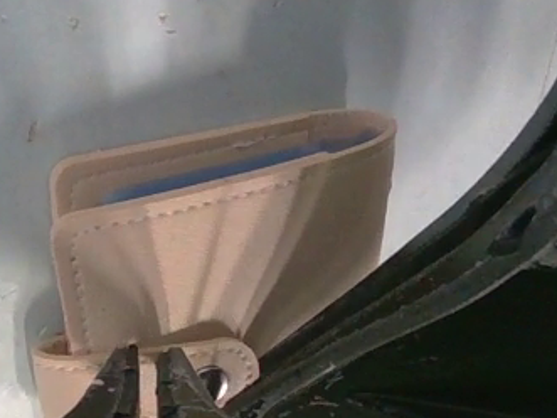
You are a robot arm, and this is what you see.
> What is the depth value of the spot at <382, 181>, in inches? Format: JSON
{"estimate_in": 6}
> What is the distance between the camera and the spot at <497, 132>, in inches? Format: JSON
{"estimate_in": 8}
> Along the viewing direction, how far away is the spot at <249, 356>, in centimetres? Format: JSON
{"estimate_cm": 16}
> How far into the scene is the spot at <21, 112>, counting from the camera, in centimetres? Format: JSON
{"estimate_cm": 13}
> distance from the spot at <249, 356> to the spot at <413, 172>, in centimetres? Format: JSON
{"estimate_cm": 7}
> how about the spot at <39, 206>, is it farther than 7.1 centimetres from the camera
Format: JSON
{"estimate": true}
